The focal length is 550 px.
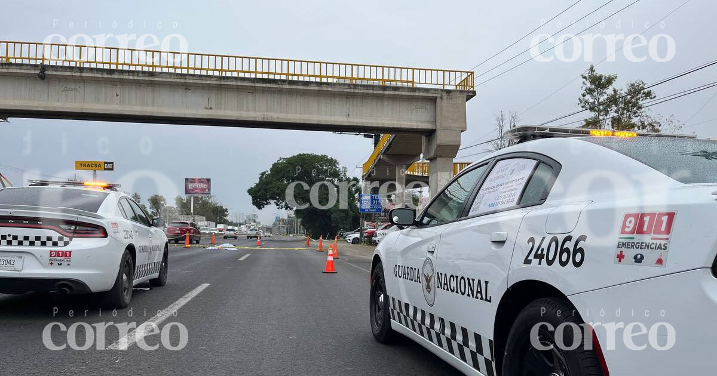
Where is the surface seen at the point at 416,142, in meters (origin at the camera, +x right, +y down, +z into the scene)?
(3.33, -2.64, 32.00)

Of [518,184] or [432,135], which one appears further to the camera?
[432,135]

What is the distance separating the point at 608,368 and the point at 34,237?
20.3 ft

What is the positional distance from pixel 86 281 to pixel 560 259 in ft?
18.4

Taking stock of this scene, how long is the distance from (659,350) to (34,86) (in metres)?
24.5

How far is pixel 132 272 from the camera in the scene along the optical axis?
763 cm

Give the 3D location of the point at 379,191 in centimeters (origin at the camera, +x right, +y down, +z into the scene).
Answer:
(194, 37, 5219)

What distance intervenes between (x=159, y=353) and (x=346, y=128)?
64.2 feet

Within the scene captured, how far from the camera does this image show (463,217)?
3.83 metres

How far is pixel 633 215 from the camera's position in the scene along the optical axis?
2252mm

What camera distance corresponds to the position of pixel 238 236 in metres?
73.6

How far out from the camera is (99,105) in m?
21.9

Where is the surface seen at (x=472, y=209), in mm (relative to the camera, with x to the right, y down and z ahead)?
(784, 145, 3799)

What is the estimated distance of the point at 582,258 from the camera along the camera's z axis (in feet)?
7.84

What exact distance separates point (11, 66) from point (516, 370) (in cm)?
2393

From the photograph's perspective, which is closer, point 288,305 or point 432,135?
point 288,305

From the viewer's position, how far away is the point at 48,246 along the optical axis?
6.27 m

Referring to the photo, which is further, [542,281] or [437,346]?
[437,346]

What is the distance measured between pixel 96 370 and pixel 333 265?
11.5m

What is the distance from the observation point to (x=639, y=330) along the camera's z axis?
211cm

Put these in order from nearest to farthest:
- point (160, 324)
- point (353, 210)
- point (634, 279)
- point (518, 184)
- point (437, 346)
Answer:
1. point (634, 279)
2. point (518, 184)
3. point (437, 346)
4. point (160, 324)
5. point (353, 210)

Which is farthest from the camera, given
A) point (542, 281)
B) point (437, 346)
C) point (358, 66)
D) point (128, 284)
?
point (358, 66)

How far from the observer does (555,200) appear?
2.86 metres
